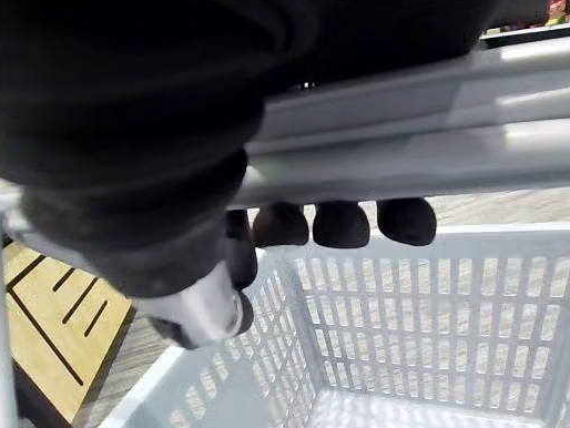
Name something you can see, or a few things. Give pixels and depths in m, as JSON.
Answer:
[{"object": "grey handle", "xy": [464, 122], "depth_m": 0.077}]

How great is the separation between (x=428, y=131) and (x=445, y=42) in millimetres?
18

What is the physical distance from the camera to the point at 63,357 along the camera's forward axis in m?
0.936

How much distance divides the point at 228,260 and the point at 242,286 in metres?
0.012

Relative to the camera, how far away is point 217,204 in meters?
0.061

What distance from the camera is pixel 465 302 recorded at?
0.893ft

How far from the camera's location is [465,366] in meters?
0.288

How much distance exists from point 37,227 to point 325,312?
0.947 feet

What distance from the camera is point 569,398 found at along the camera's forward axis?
25.2 cm

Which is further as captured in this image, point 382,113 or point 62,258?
point 62,258

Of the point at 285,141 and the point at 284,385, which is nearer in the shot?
the point at 285,141

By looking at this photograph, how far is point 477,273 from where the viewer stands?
262 mm

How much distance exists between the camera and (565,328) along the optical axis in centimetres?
24.7

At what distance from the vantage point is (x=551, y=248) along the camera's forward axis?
0.238 meters

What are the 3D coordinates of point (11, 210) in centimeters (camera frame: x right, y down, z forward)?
(-13.5, -0.2, 16.3)

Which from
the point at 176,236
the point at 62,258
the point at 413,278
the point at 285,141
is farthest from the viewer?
the point at 413,278

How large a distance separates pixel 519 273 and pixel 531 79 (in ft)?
0.762

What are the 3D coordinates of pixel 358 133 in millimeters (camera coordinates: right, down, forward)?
(18, -19, 82)
